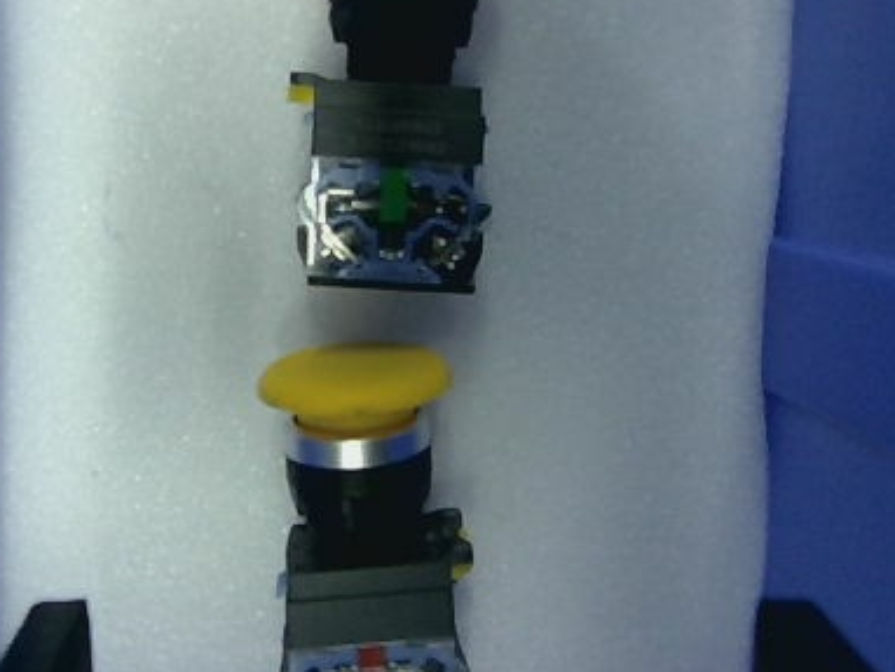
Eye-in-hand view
whats the distance to the yellow-capped button at column 354, row 556 from the gripper fingers
Answer:
About 5.5 centimetres
Vertical offset of the red-capped button at column 404, row 134 w.r.t. gripper axis, tool frame.
Answer:
7.0 centimetres up
